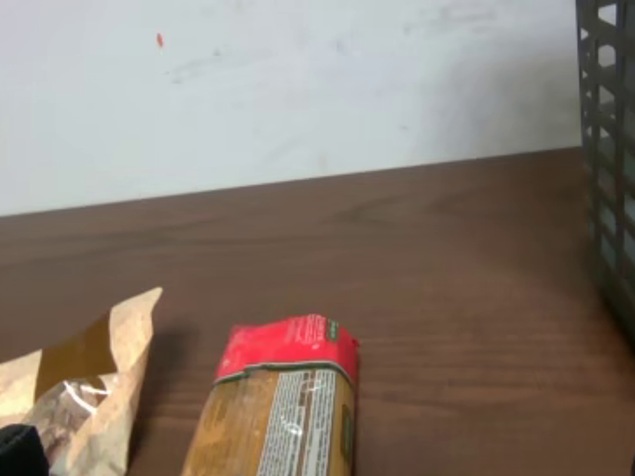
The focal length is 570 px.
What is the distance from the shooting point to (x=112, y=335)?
36.0 cm

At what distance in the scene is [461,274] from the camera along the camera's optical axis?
43.5cm

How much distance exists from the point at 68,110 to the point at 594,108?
0.526m

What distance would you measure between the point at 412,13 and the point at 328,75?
10.0 cm

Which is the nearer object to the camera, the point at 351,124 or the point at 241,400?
the point at 241,400

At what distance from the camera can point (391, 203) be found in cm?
55.8

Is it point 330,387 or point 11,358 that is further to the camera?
point 11,358

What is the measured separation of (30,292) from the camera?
516mm

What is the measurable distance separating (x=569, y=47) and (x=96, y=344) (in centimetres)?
50.1

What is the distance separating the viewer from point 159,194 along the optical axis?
2.186ft

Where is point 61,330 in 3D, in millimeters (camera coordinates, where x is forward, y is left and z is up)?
(452, 207, -75)

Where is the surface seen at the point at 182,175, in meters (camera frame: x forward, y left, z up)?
(0.651, 0.155, 0.072)

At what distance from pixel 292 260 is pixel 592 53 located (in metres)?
0.278

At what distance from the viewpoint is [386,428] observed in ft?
1.035

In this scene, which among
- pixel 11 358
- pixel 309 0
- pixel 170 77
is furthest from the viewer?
pixel 170 77

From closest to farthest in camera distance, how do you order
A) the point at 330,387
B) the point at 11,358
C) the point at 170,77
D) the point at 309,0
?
the point at 330,387 < the point at 11,358 < the point at 309,0 < the point at 170,77

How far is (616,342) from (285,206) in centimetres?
34.0

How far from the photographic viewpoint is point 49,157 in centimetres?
65.0

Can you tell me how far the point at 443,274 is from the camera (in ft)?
1.438

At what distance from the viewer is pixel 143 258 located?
53.7 cm

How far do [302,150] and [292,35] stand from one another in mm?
121

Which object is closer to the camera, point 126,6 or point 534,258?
point 534,258

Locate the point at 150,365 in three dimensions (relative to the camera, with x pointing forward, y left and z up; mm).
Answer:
(396, 118, -90)
